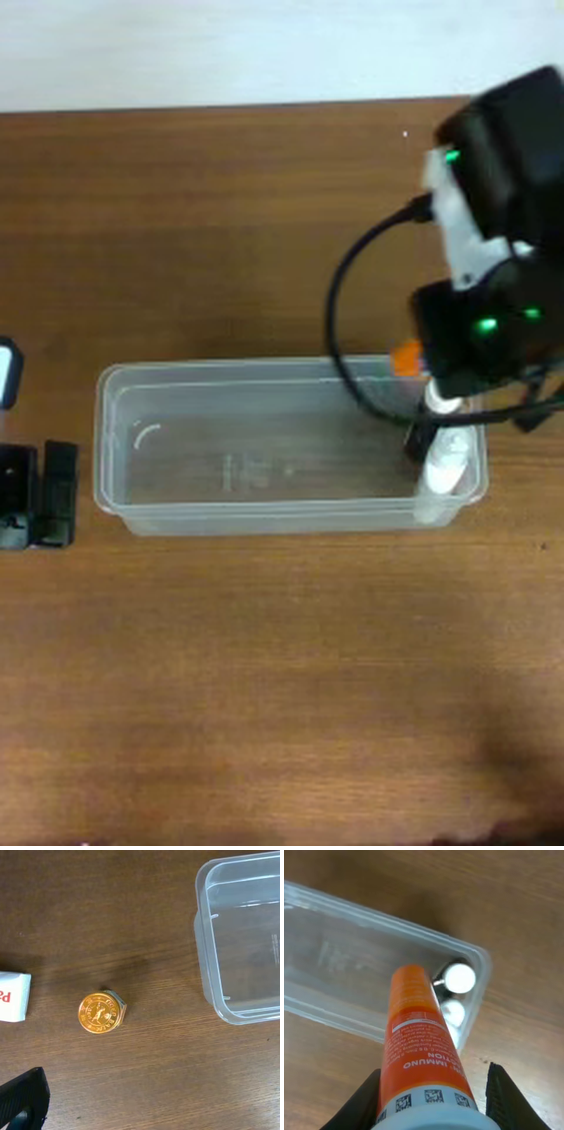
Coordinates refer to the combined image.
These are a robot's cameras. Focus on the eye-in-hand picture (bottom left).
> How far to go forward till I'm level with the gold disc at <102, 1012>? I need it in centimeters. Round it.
13 centimeters
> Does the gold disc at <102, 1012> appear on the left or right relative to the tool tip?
left
